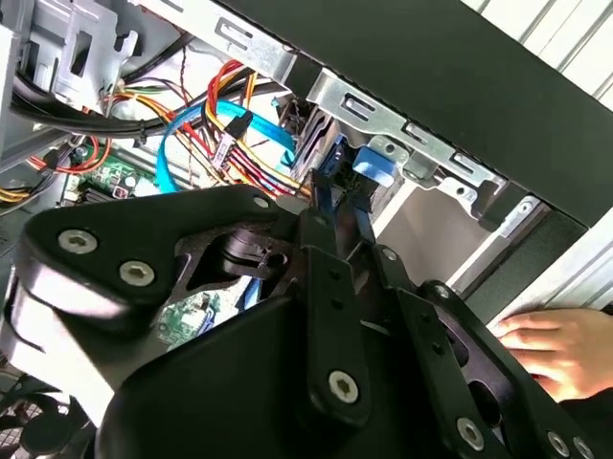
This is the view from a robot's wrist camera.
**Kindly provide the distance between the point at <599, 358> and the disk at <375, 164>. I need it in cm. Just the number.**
35.9

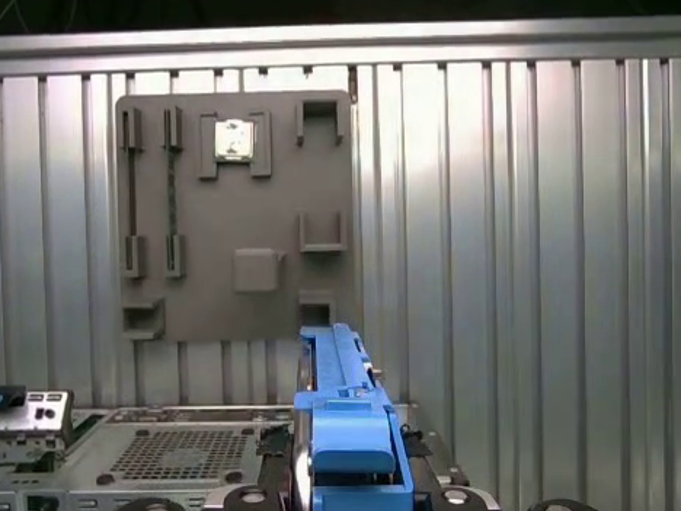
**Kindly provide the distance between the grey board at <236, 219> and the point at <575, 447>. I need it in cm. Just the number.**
36.7

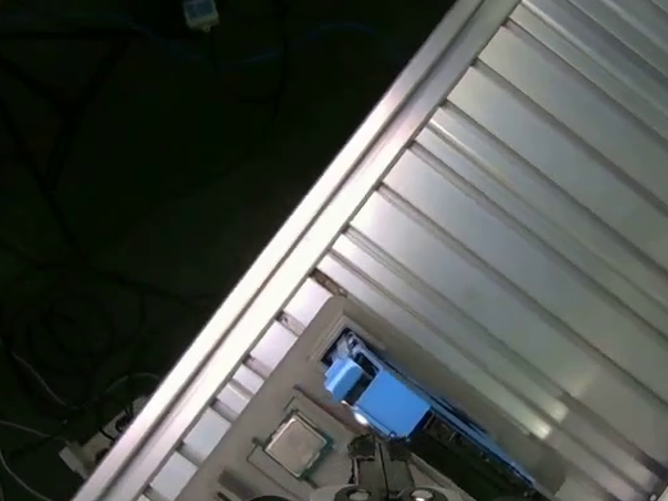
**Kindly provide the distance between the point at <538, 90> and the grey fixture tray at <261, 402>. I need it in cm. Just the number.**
31.0

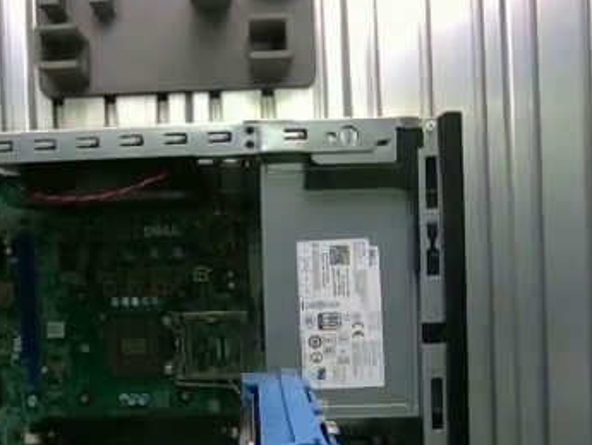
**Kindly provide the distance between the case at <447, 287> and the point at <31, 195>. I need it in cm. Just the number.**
21.9

